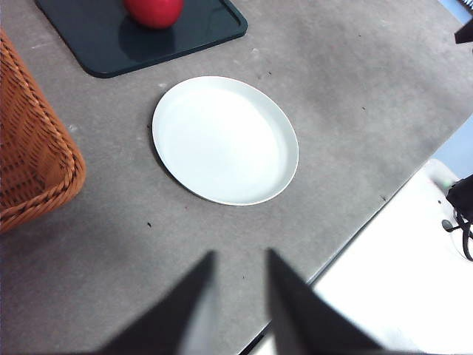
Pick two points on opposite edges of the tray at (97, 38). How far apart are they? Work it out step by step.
Physical size ≈ 23.9 cm
Edges: (62, 39), (235, 39)
Size in pixels = 235 − 62 = 173 px
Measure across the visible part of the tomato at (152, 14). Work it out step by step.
Physical size ≈ 6.5 cm
Edges: (130, 14), (180, 14)
Size in pixels = 180 − 130 = 50 px
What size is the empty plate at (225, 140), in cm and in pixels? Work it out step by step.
Physical size ≈ 18.8 cm
Edges: (163, 96), (287, 185)
Size in pixels = √((287 − 163)² + (185 − 96)²) = 153 px
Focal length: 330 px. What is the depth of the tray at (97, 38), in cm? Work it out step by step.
Distance = focal length × physical size / size in pixels = 330 × 23.9 / 173 = 45.6 cm
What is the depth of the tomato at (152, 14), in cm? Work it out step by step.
Distance = focal length × physical size / size in pixels = 330 × 6.5 / 50 = 42.9 cm
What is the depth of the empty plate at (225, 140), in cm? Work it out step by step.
Distance = focal length × physical size / size in pixels = 330 × 18.8 / 153 = 40.5 cm
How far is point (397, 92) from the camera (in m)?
0.604
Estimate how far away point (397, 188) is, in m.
0.493
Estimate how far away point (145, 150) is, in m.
0.385
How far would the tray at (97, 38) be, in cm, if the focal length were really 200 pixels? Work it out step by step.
Distance = focal length × physical size / size in pixels = 200 × 23.9 / 173 = 27.6 cm
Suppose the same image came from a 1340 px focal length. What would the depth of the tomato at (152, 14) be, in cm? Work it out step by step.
Distance = focal length × physical size / size in pixels = 1340 × 6.5 / 50 = 174.2 cm
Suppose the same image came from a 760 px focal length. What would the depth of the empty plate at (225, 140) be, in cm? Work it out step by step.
Distance = focal length × physical size / size in pixels = 760 × 18.8 / 153 = 93.4 cm
